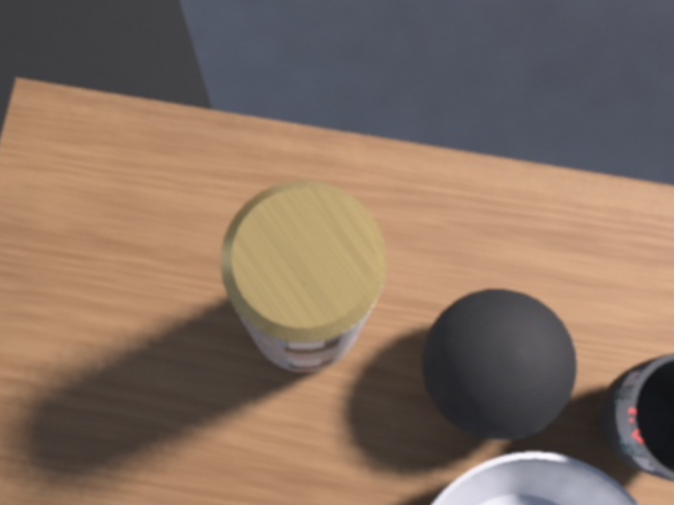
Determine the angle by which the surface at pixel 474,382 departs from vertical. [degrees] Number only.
54
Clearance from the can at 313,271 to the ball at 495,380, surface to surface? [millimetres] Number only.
29
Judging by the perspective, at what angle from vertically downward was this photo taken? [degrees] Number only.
14
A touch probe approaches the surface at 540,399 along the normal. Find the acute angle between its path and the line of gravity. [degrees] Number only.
37
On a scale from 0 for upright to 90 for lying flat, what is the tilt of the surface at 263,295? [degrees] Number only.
90
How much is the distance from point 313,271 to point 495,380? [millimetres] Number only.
105
